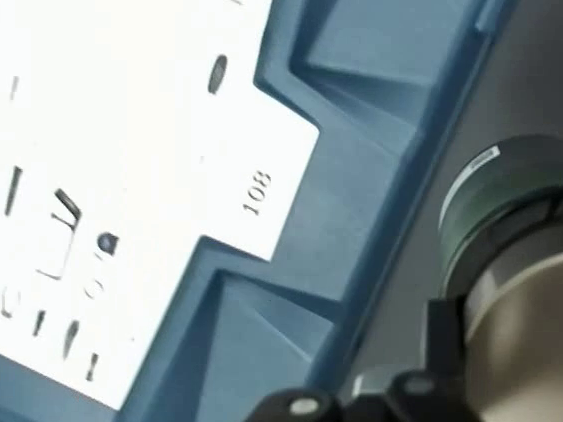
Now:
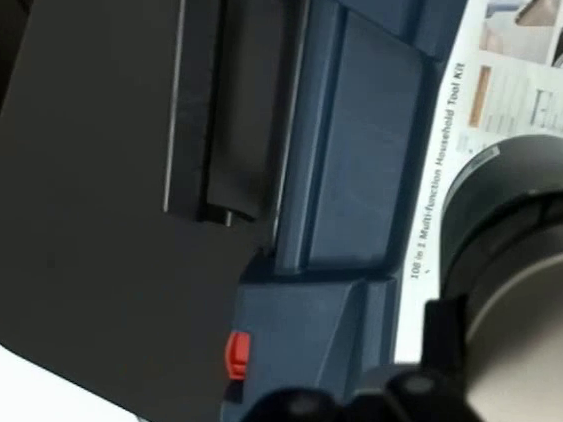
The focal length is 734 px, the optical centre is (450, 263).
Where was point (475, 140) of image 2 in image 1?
[36, 12]
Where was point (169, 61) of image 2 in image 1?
out of view
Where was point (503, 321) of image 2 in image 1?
moved
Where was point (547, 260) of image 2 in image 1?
moved
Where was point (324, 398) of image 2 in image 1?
on the gripper
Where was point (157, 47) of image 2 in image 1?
out of view
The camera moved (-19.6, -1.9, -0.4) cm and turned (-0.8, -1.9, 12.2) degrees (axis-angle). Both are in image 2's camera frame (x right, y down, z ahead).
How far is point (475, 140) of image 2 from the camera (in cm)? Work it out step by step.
Same point in image 1: (36, 12)
Lens distortion: small
With the camera's turn undone = (36, 12) rotated by (0.8, 1.9, -12.2) degrees = (22, 95)
Parallax in x = 22 - 475 = -453 px
Pixels from centre = 22 - 450 = -428 px
Depth = (focal length * move right - pixels from centre * move ahead) / parallax = (734 * (-19.6) - (-428) * (-0.4)) / (-453) = (-14386.4 - 171.2) / (-453) = -14557.6 / (-453) = 32.1 cm
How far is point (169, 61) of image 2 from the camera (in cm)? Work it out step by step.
Same point in image 1: out of view, so can't triangulate
Depth ~ 39.5 cm
